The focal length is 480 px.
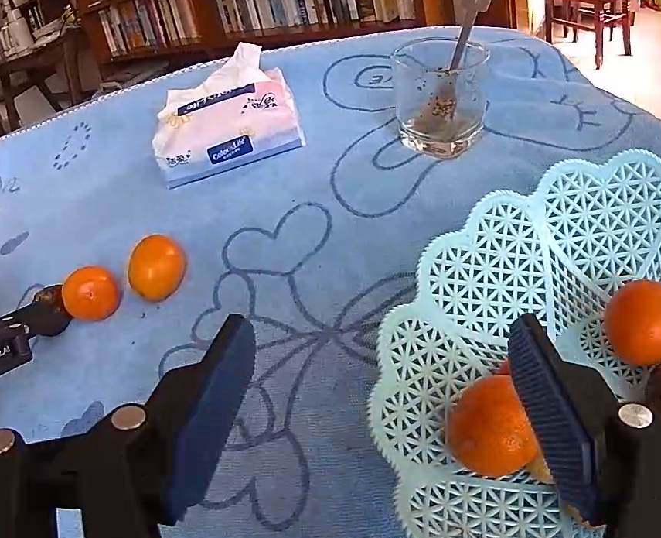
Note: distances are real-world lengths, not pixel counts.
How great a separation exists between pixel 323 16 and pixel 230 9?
0.369 meters

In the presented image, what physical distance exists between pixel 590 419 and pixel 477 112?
298 millimetres

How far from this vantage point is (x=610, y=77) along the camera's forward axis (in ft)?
6.530

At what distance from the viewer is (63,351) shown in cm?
28.6

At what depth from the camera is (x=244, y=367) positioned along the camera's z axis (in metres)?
0.111

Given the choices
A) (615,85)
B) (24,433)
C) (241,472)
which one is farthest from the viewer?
(615,85)

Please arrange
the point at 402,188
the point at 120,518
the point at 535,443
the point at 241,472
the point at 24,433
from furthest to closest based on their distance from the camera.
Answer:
the point at 402,188
the point at 24,433
the point at 241,472
the point at 535,443
the point at 120,518

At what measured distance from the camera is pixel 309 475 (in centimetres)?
19.8

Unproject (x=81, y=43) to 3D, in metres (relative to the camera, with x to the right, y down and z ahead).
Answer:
(-1.198, -0.992, 1.821)

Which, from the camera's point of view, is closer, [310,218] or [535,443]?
[535,443]

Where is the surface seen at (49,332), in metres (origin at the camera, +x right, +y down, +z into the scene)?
(-0.198, 0.050, 0.291)

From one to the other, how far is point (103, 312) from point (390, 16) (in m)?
1.163

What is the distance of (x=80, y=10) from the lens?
1.708 meters

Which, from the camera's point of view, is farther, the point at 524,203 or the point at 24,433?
the point at 24,433

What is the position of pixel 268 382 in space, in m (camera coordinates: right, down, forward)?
(-0.032, 0.059, 0.240)

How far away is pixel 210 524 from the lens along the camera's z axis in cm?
19.0

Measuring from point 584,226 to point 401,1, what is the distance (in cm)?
112.4

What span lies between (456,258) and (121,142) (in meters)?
0.416

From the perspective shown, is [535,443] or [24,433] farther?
[24,433]

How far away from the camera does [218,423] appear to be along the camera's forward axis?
0.309 ft

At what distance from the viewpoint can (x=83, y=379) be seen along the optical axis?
0.874ft

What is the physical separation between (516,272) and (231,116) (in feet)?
0.863

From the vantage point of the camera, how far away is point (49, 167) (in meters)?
0.489
